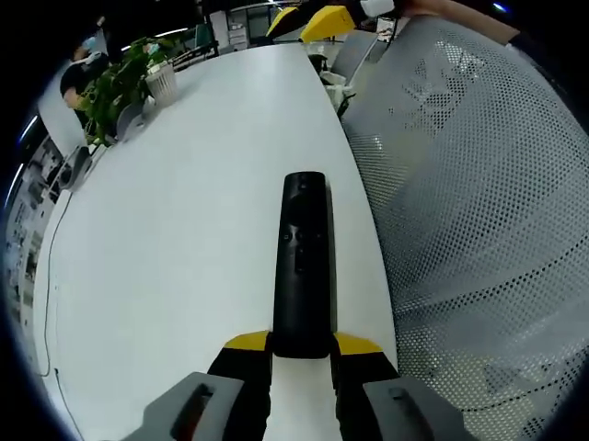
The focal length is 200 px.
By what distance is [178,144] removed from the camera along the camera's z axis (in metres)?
0.23

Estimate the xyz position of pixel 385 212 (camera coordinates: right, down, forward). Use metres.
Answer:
(0.071, -0.022, 0.161)

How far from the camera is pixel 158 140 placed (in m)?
0.25

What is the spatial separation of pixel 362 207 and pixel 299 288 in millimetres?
97

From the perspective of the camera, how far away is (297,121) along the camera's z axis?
23.8 cm

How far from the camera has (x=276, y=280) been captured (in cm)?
12.5

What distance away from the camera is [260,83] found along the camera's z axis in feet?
1.09

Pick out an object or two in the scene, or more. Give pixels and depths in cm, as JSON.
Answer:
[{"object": "white table", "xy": [175, 211], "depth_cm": 17.5}, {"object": "black remote", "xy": [302, 267], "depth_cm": 12.3}]

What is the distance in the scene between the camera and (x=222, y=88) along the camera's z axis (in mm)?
343

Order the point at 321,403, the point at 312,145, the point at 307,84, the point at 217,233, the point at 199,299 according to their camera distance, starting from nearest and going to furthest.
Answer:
the point at 321,403, the point at 199,299, the point at 217,233, the point at 312,145, the point at 307,84

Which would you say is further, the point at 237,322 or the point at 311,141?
the point at 311,141

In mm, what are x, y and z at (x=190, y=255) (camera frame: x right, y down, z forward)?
(-103, 17, 153)

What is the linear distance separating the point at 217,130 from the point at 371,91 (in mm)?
223

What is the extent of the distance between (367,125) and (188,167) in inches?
8.88

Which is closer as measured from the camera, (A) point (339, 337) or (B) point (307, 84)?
(A) point (339, 337)

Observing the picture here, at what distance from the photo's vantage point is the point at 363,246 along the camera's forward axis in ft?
0.50

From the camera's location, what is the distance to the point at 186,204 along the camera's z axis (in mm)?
178

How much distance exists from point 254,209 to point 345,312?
117mm
